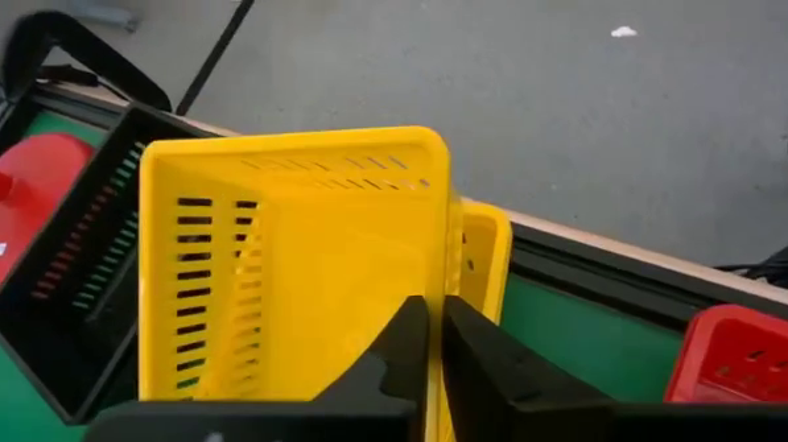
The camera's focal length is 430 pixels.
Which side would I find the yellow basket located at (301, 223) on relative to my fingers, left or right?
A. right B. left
B.
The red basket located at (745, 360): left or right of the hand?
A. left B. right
B.
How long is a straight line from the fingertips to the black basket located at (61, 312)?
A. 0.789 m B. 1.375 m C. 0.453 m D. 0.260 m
D.
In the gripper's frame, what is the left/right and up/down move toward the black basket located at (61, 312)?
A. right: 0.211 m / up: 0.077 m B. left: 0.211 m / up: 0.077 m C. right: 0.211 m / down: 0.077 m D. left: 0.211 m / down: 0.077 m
D.
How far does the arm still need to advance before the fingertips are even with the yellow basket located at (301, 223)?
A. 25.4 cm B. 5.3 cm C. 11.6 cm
B.
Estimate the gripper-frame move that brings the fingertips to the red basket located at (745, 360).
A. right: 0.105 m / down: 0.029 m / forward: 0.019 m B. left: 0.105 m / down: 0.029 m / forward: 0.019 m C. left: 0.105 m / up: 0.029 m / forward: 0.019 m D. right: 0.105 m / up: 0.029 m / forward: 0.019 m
A.
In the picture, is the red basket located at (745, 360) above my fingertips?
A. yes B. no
B.
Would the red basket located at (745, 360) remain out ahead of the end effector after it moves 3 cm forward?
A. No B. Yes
A.
